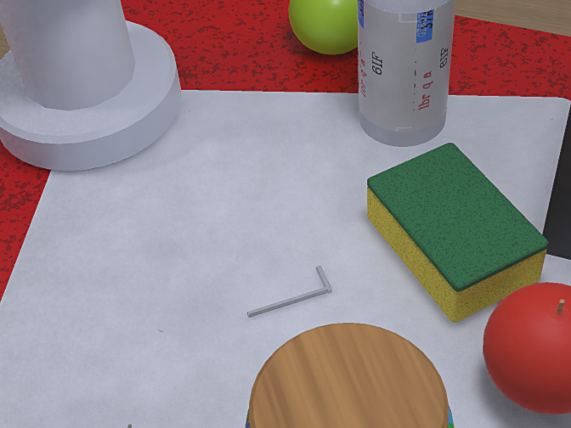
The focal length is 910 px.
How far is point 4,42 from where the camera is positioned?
6.852 feet

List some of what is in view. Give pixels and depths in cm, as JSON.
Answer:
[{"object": "sponge", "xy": [455, 231], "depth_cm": 55.1}, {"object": "hex key", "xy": [297, 298], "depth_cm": 56.9}]

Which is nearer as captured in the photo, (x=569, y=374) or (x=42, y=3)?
(x=569, y=374)

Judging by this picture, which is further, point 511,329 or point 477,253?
point 477,253

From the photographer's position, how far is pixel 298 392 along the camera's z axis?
14.11 inches

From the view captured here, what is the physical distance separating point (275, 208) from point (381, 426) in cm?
29.5

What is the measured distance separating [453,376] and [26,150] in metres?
0.339

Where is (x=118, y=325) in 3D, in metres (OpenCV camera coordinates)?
(-0.104, 0.070, 0.569)

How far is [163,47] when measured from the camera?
27.38 inches

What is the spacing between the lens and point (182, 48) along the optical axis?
2.467ft

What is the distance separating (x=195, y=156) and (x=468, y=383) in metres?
0.261

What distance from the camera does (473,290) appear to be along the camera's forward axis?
534mm

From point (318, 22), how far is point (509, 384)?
0.329 m

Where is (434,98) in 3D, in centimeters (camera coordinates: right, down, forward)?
(10.3, -8.0, 62.9)

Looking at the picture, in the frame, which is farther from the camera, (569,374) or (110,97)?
(110,97)

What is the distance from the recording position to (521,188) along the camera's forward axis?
24.47 inches

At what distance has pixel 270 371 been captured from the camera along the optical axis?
1.200 feet

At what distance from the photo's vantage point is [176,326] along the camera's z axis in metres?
0.566
